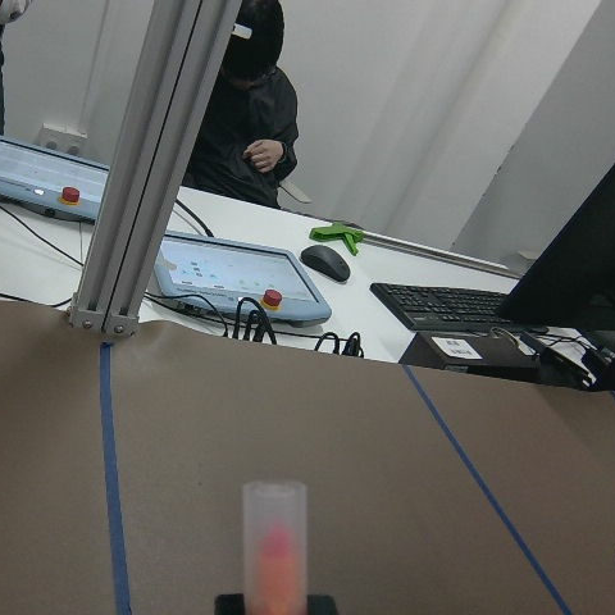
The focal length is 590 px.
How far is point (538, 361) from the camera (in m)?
1.055
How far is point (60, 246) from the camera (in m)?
0.940
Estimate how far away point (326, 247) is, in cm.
122.5
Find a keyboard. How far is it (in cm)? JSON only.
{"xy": [426, 308], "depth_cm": 119.2}
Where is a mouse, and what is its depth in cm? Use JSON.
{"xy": [323, 259], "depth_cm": 119.3}
